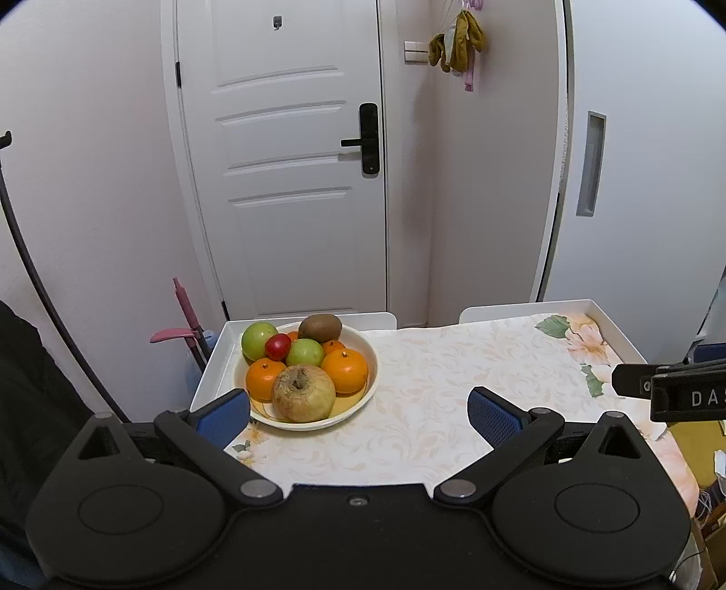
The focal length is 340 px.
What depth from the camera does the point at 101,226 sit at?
27.36 inches

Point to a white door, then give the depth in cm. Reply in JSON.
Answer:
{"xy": [290, 182], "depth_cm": 120.6}

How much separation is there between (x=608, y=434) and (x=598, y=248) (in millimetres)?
652

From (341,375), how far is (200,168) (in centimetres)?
114.8

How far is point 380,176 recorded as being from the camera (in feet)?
3.973

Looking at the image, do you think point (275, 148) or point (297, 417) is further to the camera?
point (275, 148)

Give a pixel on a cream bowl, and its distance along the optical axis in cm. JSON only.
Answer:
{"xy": [370, 363], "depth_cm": 45.3}

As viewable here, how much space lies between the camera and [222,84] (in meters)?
0.963

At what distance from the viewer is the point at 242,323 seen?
0.516 metres

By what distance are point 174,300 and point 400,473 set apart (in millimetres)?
1105

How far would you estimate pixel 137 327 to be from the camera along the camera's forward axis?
87.8 cm

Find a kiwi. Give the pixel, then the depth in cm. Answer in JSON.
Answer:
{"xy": [320, 327], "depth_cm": 45.8}

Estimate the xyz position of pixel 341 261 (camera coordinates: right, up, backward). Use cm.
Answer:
(-7.3, 22.0, -140.9)

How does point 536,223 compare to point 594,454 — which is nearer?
point 594,454

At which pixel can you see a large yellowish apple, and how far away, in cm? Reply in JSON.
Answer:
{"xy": [302, 391], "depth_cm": 35.5}

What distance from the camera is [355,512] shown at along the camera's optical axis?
0.055 meters

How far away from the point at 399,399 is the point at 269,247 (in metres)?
1.093

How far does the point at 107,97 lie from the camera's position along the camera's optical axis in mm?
606

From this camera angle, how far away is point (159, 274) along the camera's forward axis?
3.350 feet

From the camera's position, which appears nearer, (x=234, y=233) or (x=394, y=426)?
(x=394, y=426)

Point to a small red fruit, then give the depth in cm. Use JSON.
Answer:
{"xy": [277, 346], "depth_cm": 41.3}

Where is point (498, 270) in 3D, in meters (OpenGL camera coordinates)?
(0.332, 0.104, -0.753)
